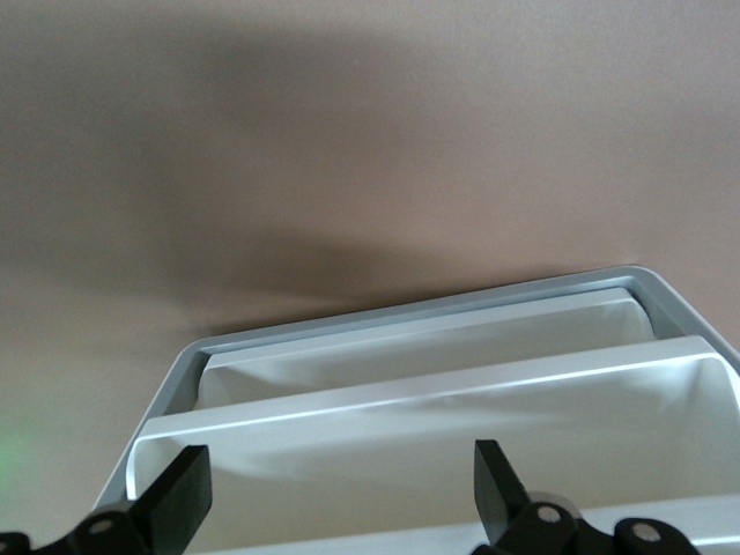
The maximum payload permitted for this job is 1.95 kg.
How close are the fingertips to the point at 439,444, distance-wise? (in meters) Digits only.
0.055
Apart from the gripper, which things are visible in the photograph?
White open compartments, a grey frame and a plain brownish surface are visible.
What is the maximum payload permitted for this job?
1.95 kg
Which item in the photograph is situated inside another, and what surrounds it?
The white open compartments are situated inside the grey frame.
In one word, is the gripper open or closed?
Open
